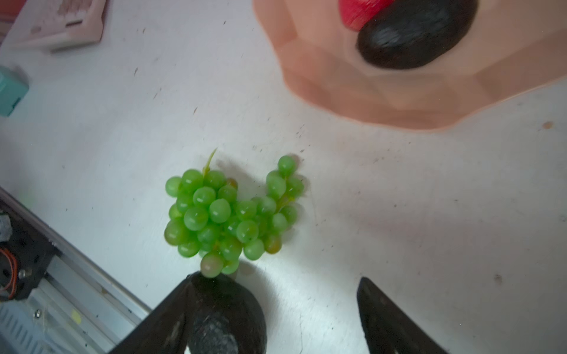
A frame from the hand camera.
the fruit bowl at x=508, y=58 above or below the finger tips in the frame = Above
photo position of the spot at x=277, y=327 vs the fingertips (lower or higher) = Lower
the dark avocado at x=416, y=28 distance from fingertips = 0.212 metres
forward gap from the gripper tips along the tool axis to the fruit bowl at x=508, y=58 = 0.116 metres
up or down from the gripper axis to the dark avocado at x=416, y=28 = Up
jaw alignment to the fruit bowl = Right 0.189 metres / up 0.095 metres
